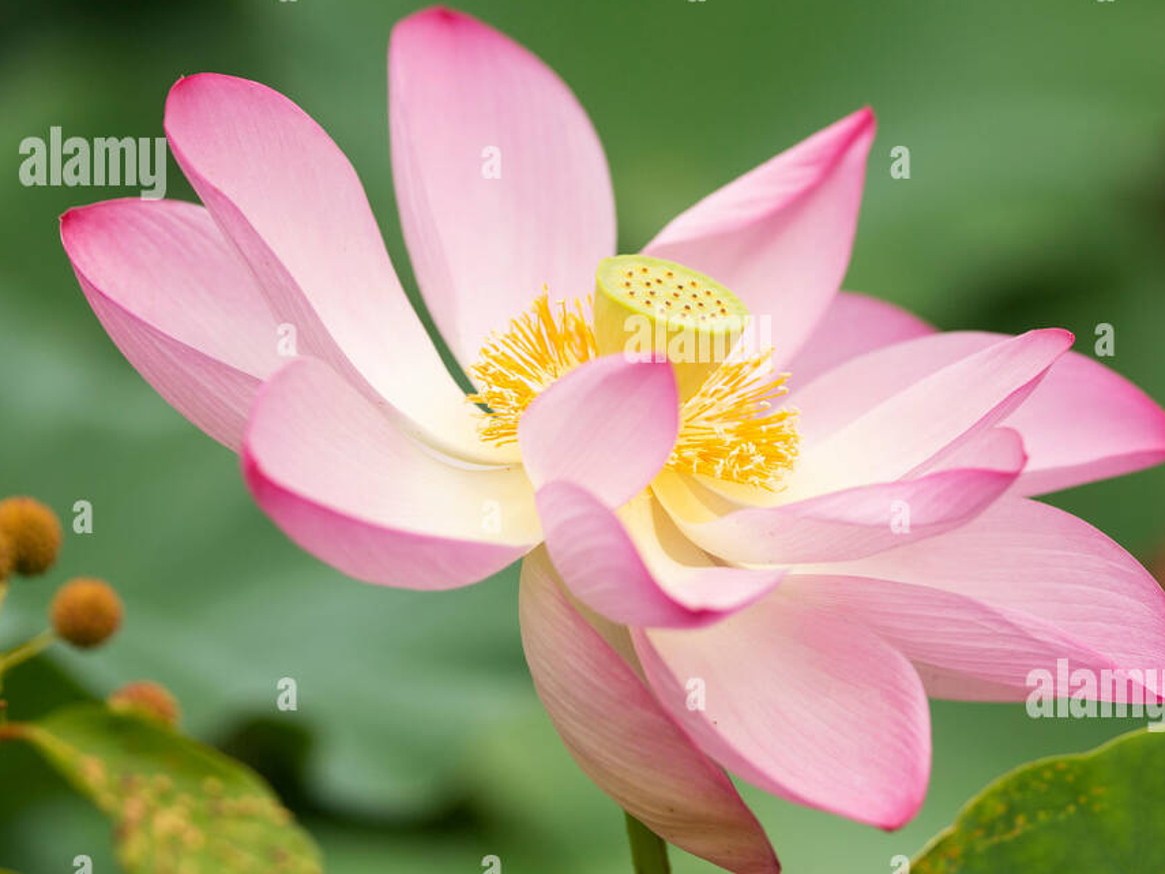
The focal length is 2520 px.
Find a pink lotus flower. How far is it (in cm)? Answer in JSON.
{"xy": [638, 461], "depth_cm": 43.7}
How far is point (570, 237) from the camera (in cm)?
52.3
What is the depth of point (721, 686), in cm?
43.5
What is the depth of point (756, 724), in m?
0.427
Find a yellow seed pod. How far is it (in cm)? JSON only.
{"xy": [666, 315], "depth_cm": 47.8}
